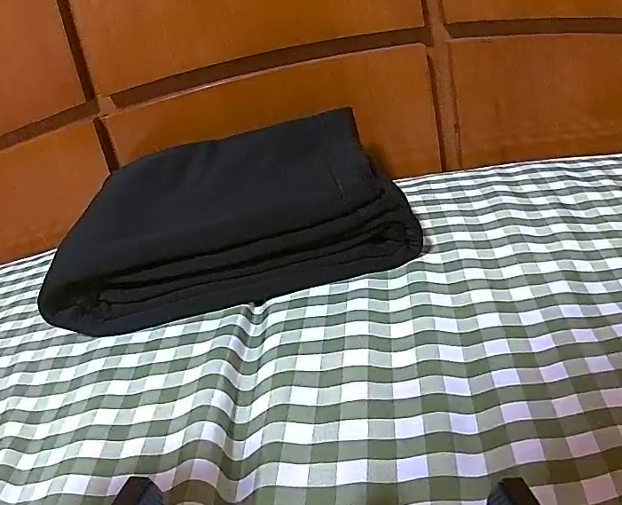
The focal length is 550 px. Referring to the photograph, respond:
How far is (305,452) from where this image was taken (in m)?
0.27

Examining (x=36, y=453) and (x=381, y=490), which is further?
(x=36, y=453)

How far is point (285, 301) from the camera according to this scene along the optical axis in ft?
1.34

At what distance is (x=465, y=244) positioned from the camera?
43.3 cm

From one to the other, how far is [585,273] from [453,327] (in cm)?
12.0

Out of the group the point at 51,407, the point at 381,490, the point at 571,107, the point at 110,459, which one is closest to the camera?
the point at 381,490

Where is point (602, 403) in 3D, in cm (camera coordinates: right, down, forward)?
(15.7, 7.7, 25.8)

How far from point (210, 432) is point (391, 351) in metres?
0.12

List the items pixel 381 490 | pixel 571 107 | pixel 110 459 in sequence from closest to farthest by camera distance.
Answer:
pixel 381 490 < pixel 110 459 < pixel 571 107

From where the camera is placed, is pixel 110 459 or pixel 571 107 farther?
pixel 571 107

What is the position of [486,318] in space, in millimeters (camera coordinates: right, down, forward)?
(115, 41, 345)

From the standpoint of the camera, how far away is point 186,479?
26.6 centimetres

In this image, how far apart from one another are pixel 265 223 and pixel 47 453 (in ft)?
0.73

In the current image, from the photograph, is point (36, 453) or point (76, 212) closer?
point (36, 453)

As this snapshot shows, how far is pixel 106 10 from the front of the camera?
21.07 inches

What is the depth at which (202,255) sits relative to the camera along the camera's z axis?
0.41 meters

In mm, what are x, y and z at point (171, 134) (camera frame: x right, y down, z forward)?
(-157, -136, 602)

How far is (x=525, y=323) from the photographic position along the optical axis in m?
0.33

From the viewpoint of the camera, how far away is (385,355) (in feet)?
1.08

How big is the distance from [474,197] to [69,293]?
0.37m

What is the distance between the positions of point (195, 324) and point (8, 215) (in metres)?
0.40

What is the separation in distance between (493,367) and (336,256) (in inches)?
6.18

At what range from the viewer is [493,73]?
1.839ft
